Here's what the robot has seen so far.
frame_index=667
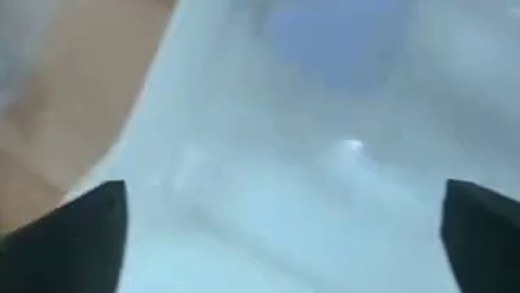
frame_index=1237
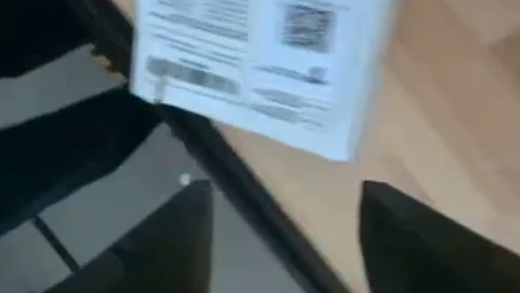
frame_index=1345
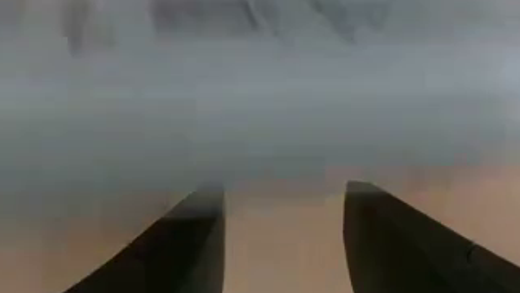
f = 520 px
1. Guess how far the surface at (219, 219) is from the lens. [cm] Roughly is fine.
I'd say 9 centimetres.
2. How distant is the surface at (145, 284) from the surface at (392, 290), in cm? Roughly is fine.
Around 4 centimetres, point to point.
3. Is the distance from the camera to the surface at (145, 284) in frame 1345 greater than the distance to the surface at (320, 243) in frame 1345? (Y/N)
N
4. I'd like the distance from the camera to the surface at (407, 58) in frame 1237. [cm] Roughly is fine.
The depth is 15 centimetres.
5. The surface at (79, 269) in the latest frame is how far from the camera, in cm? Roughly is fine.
About 12 centimetres from the camera.
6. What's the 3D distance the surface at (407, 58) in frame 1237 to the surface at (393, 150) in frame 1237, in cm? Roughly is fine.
Roughly 3 centimetres.
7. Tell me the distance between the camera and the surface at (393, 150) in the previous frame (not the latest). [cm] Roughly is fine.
Its depth is about 16 centimetres.
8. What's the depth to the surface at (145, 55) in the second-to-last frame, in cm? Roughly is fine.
The depth is 18 centimetres.
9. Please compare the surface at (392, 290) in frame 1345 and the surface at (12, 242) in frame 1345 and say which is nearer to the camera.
the surface at (392, 290) in frame 1345
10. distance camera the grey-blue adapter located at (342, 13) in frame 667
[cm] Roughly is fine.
Depth: 21 centimetres.
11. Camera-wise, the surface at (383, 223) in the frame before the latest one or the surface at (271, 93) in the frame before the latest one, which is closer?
The surface at (383, 223) in the frame before the latest one is in front.
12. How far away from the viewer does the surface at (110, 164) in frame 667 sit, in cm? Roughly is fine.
Looks like 25 centimetres.
